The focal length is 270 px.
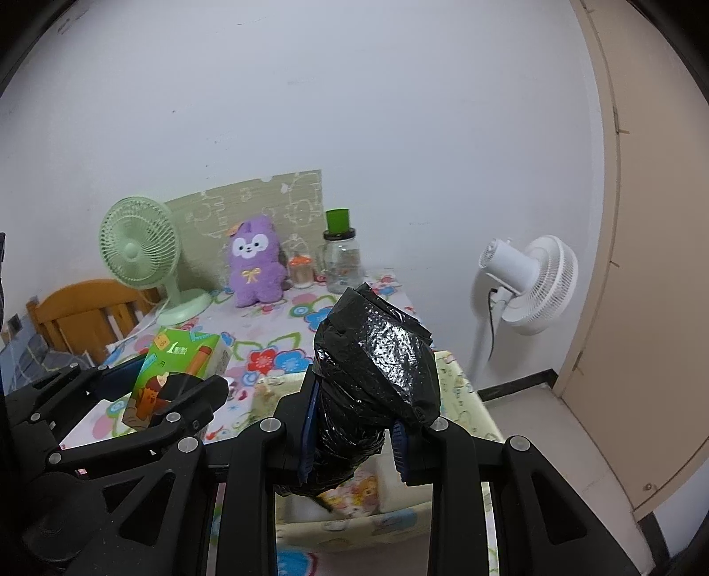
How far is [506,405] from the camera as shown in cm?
109.3

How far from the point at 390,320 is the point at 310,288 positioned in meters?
0.592

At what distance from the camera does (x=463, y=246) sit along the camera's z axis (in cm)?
75.6

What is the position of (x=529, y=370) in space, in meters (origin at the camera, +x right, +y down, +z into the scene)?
(0.839, 0.314, 1.070)

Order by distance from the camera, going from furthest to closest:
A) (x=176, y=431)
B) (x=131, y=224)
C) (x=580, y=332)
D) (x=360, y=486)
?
(x=580, y=332)
(x=131, y=224)
(x=360, y=486)
(x=176, y=431)

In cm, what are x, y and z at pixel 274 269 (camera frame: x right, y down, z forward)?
(-18.1, -8.1, 61.9)

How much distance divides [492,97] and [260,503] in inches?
36.15

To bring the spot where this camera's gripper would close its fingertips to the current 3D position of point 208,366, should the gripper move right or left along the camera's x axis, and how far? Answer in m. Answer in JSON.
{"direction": "left", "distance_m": 0.081}

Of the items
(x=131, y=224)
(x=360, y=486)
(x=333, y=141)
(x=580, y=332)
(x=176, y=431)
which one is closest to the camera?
(x=176, y=431)

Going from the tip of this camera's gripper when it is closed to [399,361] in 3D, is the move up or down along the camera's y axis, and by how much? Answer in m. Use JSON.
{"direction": "up", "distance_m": 0.018}

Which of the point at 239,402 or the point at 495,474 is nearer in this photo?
the point at 495,474

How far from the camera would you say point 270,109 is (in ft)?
1.756

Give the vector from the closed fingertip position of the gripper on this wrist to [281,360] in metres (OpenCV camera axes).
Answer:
(-0.118, 0.056, 0.304)

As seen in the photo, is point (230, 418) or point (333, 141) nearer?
point (230, 418)

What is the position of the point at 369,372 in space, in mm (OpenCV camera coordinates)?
(5, 21, 84)

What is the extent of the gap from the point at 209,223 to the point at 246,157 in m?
0.206

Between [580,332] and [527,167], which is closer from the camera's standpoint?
[527,167]

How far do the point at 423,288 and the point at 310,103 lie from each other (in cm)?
61.6

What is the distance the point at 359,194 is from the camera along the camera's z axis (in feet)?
2.189

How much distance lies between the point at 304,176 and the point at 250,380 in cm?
50.5

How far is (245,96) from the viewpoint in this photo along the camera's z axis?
0.507 m

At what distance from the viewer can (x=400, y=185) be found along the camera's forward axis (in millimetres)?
664

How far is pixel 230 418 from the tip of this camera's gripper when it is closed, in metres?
0.284

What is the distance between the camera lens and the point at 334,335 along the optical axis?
93 millimetres

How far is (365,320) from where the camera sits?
0.095 meters

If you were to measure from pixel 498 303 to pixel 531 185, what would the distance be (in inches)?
16.29

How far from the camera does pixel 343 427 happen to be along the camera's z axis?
91mm
